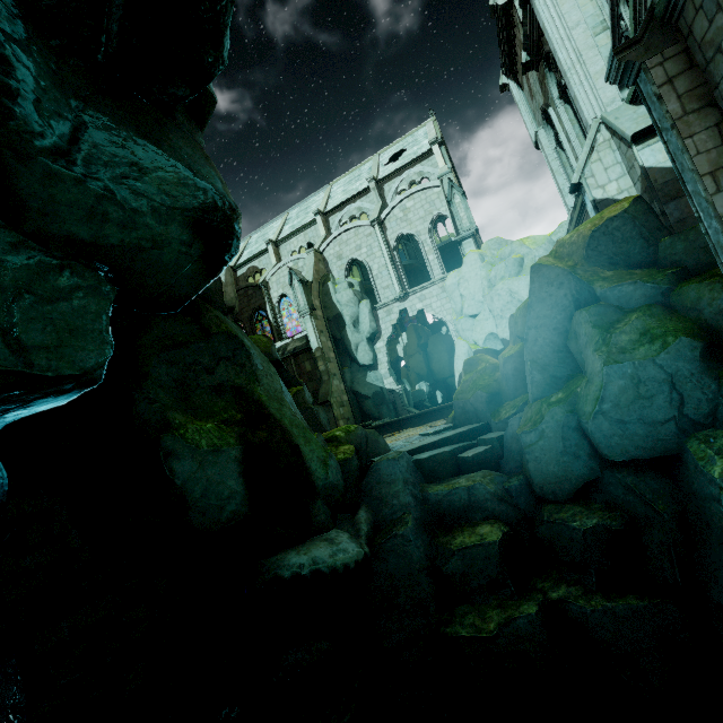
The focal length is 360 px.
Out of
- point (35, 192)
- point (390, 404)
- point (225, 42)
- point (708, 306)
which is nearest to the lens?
point (35, 192)

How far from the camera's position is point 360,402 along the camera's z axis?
88.3ft

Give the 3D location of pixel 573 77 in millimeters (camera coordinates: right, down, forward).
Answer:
(6299, -8449, 10750)

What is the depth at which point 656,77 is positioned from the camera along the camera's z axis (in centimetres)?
581

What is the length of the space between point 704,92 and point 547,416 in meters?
5.95

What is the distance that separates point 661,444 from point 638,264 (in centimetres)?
415

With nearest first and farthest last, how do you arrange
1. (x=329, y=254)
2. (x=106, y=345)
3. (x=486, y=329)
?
(x=106, y=345)
(x=486, y=329)
(x=329, y=254)

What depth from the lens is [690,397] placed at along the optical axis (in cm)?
610

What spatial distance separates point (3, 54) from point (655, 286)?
1076 cm

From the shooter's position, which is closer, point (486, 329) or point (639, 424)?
point (639, 424)

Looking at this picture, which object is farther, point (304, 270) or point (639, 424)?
point (304, 270)

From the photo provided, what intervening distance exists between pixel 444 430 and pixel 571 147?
40.3 feet

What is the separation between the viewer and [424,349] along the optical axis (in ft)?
136

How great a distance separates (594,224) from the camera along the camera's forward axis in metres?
8.74

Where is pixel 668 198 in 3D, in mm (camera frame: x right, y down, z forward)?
(7656, -4075, 9023)

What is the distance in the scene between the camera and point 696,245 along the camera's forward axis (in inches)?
278

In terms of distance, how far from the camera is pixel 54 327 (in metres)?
5.07

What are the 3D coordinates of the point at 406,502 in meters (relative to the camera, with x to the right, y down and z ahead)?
(1.03, 3.26, 8.37)

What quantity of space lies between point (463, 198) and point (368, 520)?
1923cm

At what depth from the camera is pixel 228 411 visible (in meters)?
7.41

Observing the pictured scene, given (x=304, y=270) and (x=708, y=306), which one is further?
(x=304, y=270)

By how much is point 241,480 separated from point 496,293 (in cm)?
1534

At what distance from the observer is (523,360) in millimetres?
10156
